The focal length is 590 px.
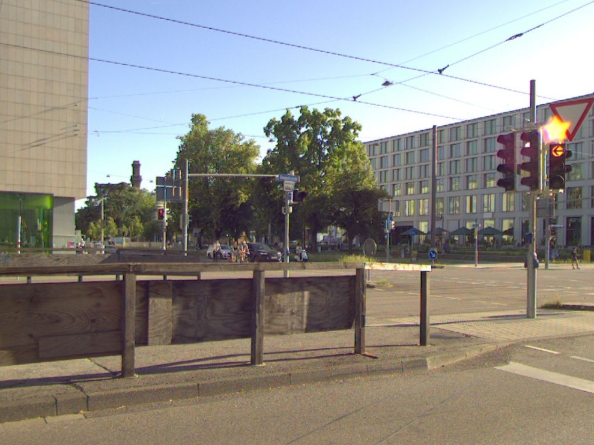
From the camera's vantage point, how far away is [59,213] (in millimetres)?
37951

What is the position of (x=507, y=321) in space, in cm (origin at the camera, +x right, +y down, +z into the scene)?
(359, 164, 1026)

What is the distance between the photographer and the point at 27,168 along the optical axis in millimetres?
36620

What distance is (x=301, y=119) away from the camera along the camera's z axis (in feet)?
225

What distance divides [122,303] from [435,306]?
9.09 m

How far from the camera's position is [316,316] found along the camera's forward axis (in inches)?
269

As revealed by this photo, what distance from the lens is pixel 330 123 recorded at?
225ft

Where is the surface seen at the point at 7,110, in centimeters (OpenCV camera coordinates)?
(-1799, -672, 3606)

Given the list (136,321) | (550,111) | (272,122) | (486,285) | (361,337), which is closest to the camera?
(136,321)

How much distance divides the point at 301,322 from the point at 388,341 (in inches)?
64.1

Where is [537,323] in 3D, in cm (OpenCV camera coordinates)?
(402, 165, 1011)

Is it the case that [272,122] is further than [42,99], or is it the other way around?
[272,122]

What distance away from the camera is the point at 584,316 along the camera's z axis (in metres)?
10.9

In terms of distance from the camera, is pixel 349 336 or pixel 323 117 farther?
pixel 323 117

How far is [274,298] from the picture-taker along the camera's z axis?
21.6 feet

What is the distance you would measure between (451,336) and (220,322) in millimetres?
3741

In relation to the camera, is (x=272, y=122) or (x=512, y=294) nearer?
(x=512, y=294)

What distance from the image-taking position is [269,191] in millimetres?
70818

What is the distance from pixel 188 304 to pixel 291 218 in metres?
64.8

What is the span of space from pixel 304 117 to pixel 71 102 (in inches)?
1237

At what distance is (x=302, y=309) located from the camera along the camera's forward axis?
6.73m

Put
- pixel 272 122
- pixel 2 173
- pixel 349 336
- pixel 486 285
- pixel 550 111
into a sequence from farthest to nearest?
pixel 272 122 → pixel 2 173 → pixel 486 285 → pixel 550 111 → pixel 349 336

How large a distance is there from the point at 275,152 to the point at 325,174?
29.3ft
